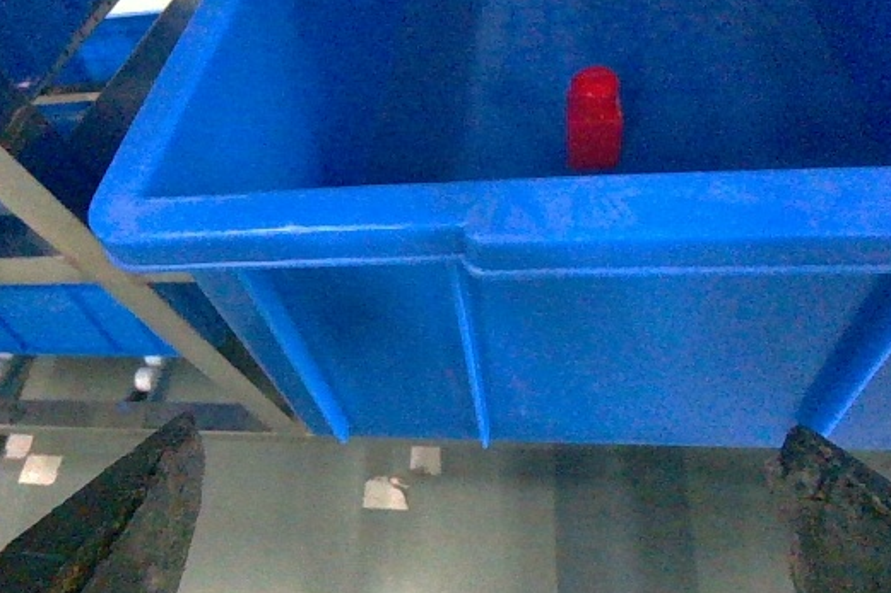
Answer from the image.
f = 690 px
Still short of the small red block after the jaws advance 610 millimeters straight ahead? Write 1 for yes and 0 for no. 0
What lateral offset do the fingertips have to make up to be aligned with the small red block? right 79 millimeters
